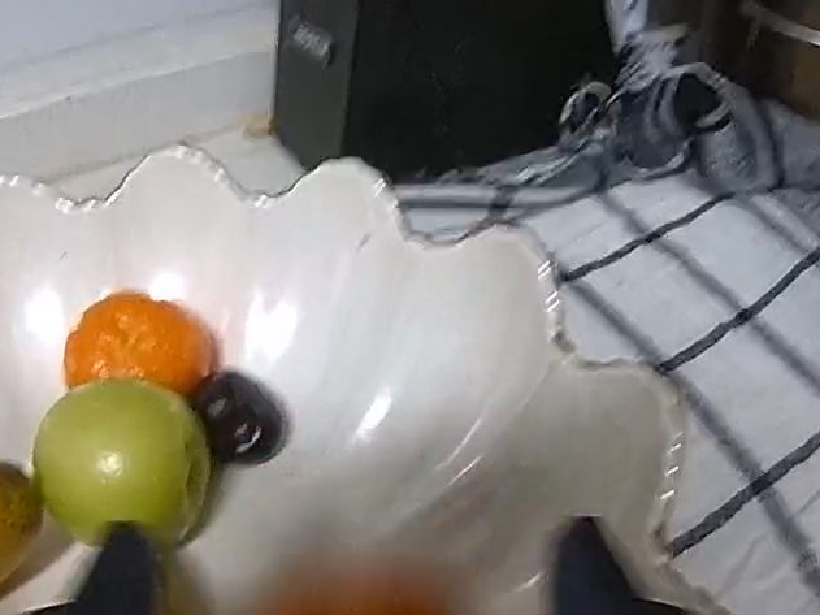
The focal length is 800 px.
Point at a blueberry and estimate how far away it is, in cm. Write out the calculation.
Position in the image: (243, 423)
Opposite edges: (223, 372), (260, 462)
Apparent size = √((260 − 223)² + (462 − 372)²) = 97 px
True size ≈ 2.9 cm
Distance = focal length × true size ÷ apparent size = 800 × 2.9 ÷ 97 = 23.9 cm
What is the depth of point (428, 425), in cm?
22.7
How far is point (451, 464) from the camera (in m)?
0.219
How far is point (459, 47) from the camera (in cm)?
33.3
